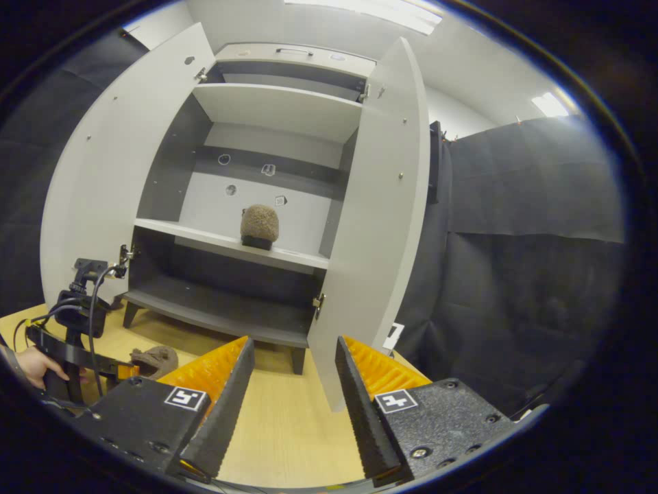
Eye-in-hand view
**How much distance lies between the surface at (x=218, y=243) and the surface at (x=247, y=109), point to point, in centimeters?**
Best guess: 50.4 centimeters.

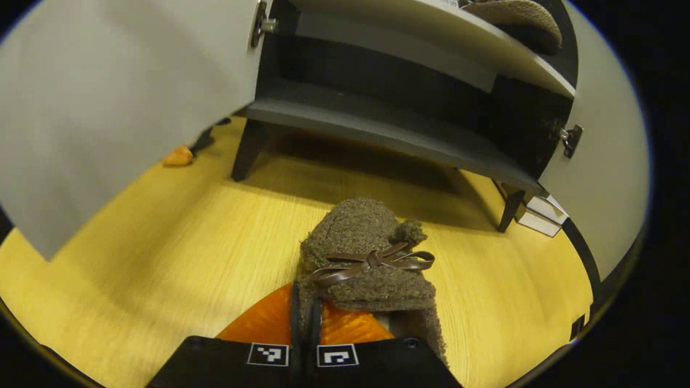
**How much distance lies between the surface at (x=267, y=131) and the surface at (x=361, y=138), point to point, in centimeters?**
Best guess: 11.5 centimeters.

